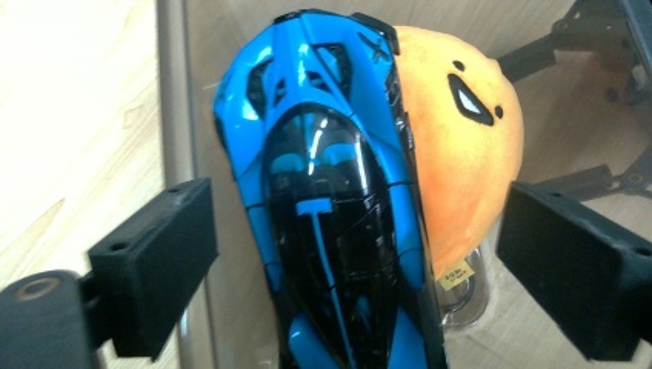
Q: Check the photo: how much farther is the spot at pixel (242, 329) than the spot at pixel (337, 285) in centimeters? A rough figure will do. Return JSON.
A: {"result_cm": 12}
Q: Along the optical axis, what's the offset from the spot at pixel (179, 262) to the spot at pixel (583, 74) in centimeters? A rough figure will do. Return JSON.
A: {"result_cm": 16}
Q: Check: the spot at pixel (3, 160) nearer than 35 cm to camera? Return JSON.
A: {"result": true}
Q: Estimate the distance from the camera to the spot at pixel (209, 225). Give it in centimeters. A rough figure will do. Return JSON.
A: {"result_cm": 9}
